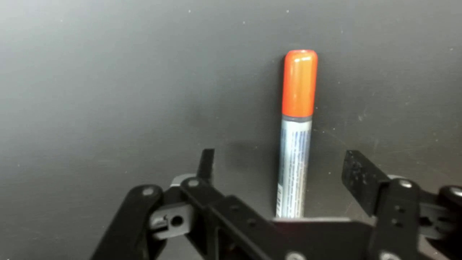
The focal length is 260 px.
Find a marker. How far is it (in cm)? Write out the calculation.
Position in the image: (296, 144)
Endpoints: (280, 133), (310, 135)
Size in pixels = sqrt((310 - 280)^2 + (135 - 133)^2) = 30 px
Physical size ≈ 1.8 cm
Depth = focal length * physical size / size in pixels = 260 * 1.8 / 30 = 15.6 cm
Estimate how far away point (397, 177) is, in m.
0.126
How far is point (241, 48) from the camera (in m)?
0.155
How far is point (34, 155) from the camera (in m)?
0.180
